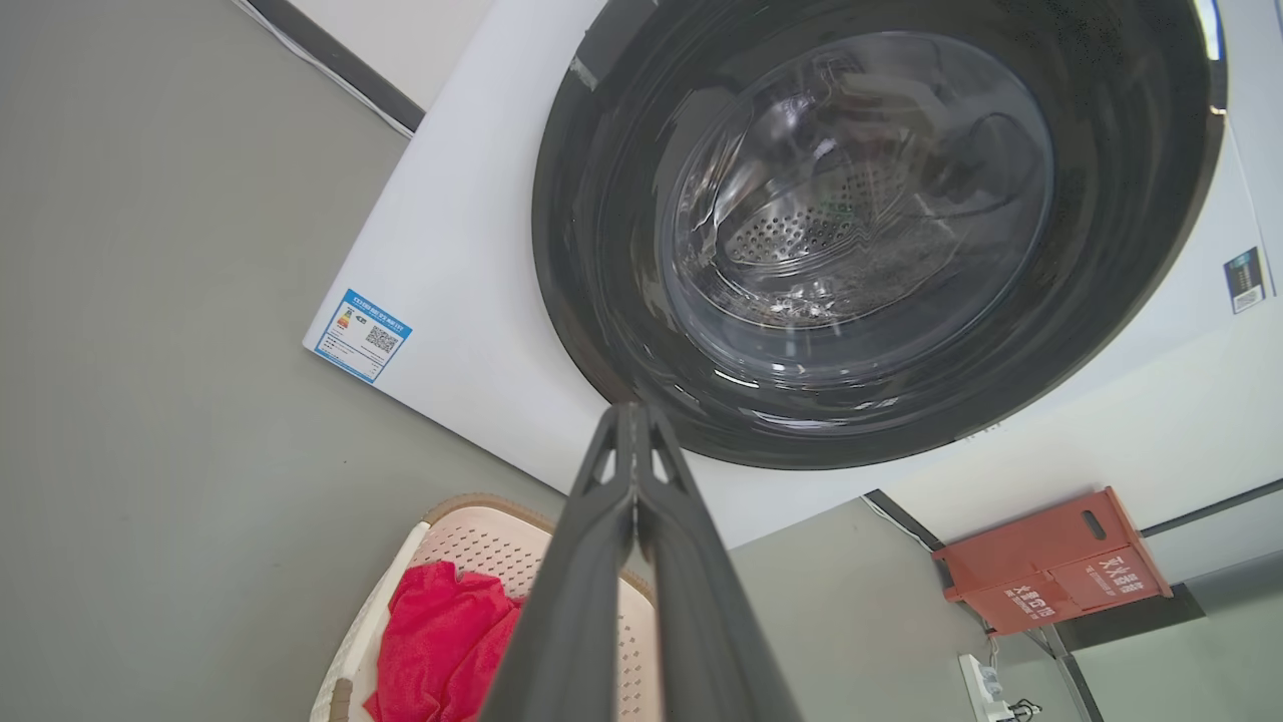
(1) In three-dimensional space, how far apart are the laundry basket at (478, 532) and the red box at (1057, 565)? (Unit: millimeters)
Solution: Approx. 1353 millimeters
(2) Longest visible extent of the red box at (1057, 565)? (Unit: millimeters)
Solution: Approx. 397 millimeters
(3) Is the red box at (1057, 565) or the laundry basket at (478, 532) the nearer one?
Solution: The laundry basket
